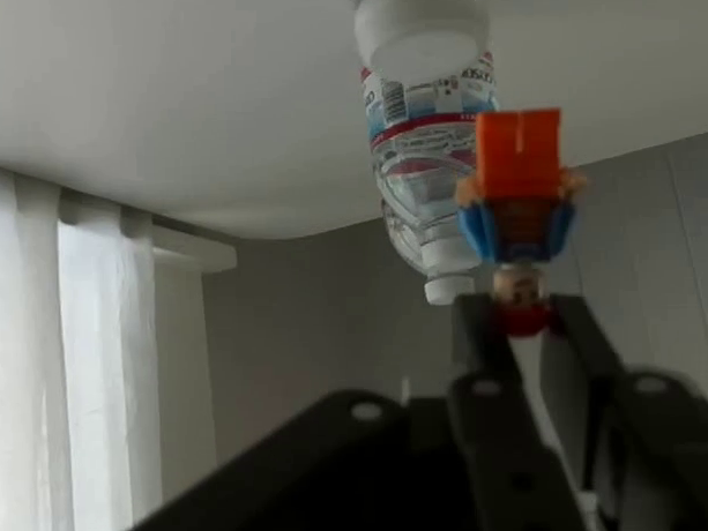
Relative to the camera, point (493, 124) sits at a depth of 0.164 metres.
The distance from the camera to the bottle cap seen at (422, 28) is 0.170 metres.
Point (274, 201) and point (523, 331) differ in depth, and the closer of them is point (523, 331).
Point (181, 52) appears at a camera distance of 0.564 metres.
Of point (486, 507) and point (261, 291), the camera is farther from point (261, 291).
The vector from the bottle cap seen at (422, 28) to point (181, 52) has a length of 0.425 metres.
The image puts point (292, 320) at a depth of 1.239 metres.
